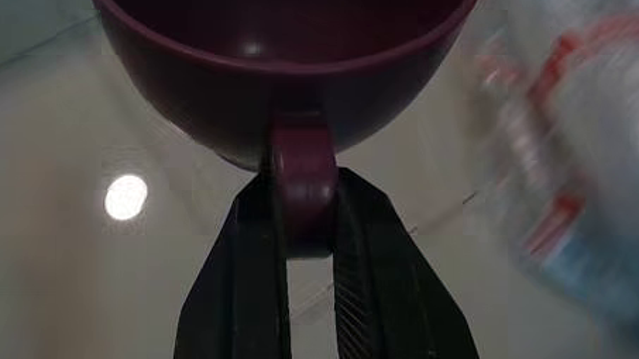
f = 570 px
1. Estimate the camera's range to the cup handle.
a: 9.5 cm b: 2.1 cm c: 4.4 cm
a
2. Edge to edge, how wide is the cup handle?
1.0 cm
3. What's the real length of the cup handle, longest dimension?
2.4 cm
